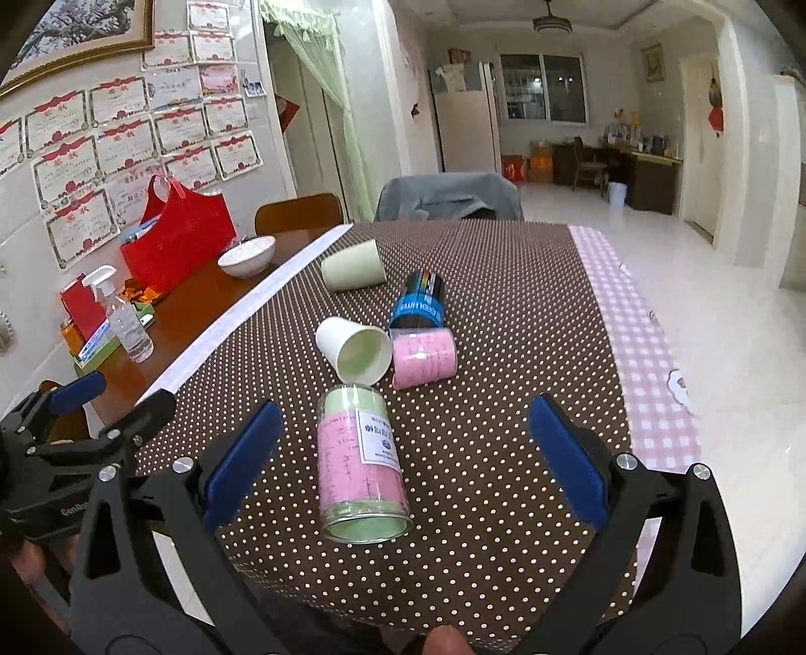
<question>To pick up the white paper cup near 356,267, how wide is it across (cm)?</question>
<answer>Around 7.1 centimeters.</answer>
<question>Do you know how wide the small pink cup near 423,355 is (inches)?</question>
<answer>Around 2.6 inches.</answer>
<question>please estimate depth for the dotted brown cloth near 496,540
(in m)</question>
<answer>Around 0.188 meters.</answer>
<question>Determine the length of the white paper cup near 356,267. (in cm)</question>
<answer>Around 10.5 centimeters.</answer>
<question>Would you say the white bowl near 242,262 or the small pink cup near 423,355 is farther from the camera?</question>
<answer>The white bowl.</answer>
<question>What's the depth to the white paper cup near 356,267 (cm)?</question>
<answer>Around 52.2 centimeters.</answer>
